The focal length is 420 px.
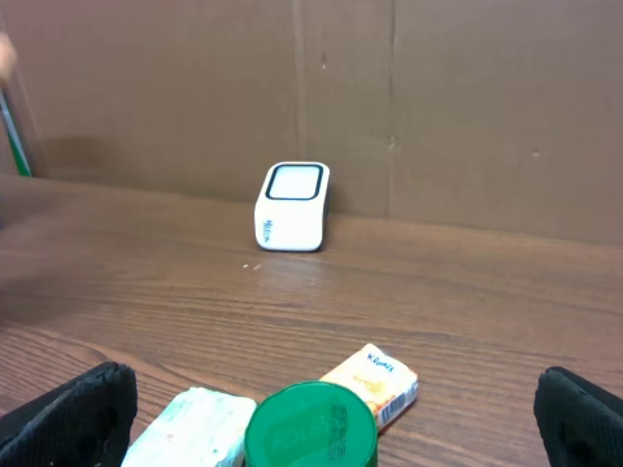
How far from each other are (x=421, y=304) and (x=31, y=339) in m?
0.39

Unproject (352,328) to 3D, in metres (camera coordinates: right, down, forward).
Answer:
(0.040, 0.092, 0.408)

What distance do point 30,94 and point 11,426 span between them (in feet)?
3.33

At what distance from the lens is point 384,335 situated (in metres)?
0.40

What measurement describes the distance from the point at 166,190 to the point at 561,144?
673 millimetres

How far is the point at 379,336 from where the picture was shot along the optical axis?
39.5 centimetres

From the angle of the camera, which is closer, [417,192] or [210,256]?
[210,256]

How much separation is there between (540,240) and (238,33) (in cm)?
52.7

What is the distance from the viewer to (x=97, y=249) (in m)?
0.59

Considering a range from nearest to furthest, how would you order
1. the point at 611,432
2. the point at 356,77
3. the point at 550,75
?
the point at 611,432, the point at 550,75, the point at 356,77

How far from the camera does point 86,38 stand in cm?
75.9

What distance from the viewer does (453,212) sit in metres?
0.60

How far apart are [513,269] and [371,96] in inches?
11.73

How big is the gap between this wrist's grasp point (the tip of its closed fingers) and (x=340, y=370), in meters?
0.24

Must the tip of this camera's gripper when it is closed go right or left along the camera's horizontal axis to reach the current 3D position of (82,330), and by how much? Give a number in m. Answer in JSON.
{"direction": "left", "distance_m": 0.232}

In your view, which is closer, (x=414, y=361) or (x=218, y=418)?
(x=218, y=418)

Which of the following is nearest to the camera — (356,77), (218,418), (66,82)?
(218,418)

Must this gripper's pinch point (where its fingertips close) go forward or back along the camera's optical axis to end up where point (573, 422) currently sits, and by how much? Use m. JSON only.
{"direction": "back", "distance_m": 0.018}

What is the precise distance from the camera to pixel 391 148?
0.60 meters

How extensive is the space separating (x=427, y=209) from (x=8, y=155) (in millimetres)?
952

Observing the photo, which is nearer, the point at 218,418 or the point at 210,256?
the point at 218,418

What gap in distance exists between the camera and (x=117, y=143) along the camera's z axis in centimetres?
83.3

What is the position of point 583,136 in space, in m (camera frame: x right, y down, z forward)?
(0.334, -0.119, 0.493)

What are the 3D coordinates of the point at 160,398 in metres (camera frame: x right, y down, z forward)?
(-0.120, 0.132, 0.343)

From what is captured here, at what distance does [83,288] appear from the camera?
502 millimetres

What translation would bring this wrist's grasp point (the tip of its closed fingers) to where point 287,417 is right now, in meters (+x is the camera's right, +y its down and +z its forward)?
(-0.017, 0.059, 0.119)

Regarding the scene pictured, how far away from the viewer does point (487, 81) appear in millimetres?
514
